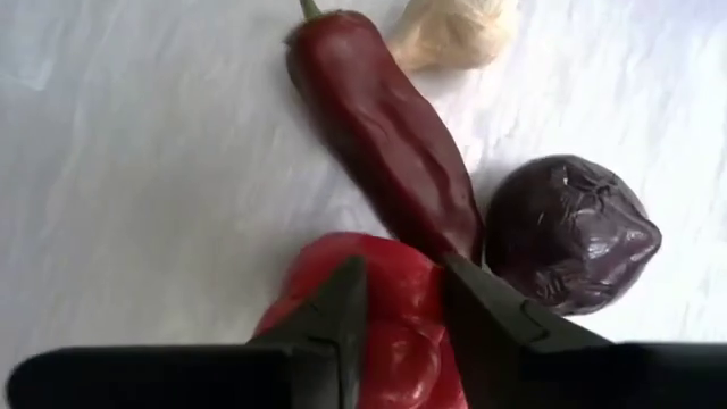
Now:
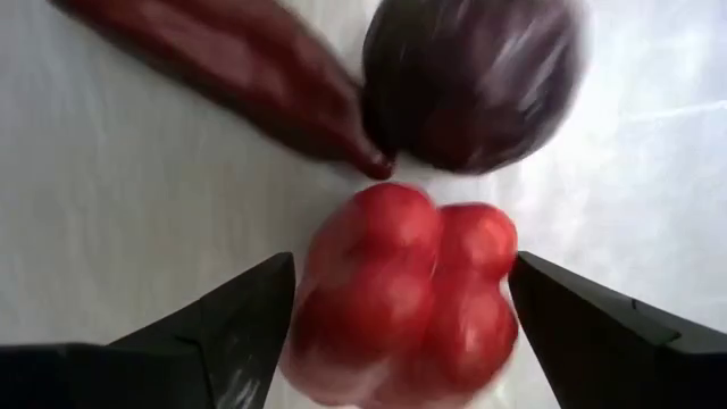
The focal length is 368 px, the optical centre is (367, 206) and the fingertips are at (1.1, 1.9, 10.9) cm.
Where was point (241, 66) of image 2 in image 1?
[413, 175]
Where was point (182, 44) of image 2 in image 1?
[377, 139]
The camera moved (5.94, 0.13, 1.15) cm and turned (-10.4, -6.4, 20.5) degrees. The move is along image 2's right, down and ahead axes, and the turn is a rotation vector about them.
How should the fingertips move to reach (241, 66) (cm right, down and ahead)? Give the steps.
Match in image 1: (413, 175)
Lens distortion: small
With the camera's turn undone = (413, 175) rotated by (10.4, 6.4, -20.5) degrees = (430, 83)
Disparity in x = 430 - 241 = 189 px
Pixels from centre = 430 - 367 = 63 px
Depth = (focal length * move right - pixels from centre * move ahead) / disparity = (368 * 5.94 - 63 * 1.15) / 189 = (2185.92 - 72.45) / 189 = 2113.47 / 189 = 11.2 cm
Right of the camera = (x - centre x) * depth / focal length = (241 - 367) * 11.2 / 368 = -3.8 cm
Down from the camera = (y - centre y) * depth / focal length = (66 - 206) * 11.2 / 368 = -4.3 cm
From the fingertips = (right, down, depth) - fingertips = (-3.8, -4.3, 11.2) - (1.1, 1.9, 10.9) = (-4.9, -6.2, 0.3) cm
Between the fingers? no
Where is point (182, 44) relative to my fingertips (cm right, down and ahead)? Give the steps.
Match in image 1: (377, 139)
Lens distortion: small
With the camera's turn undone = (377, 139) rotated by (10.4, 6.4, -20.5) degrees = (381, 61)
Disparity in x = 381 - 182 = 199 px
Pixels from centre = 381 - 367 = 14 px
Depth = (focal length * move right - pixels from centre * move ahead) / disparity = (368 * 5.94 - 14 * 1.15) / 199 = (2185.92 - 16.1) / 199 = 2169.82 / 199 = 10.9 cm
Right of the camera = (x - centre x) * depth / focal length = (182 - 367) * 10.9 / 368 = -5.5 cm
Down from the camera = (y - centre y) * depth / focal length = (44 - 206) * 10.9 / 368 = -4.8 cm
From the fingertips = (right, down, depth) - fingertips = (-5.5, -4.8, 10.9) - (1.1, 1.9, 10.9) = (-6.6, -6.7, 0.0) cm
Between the fingers? no
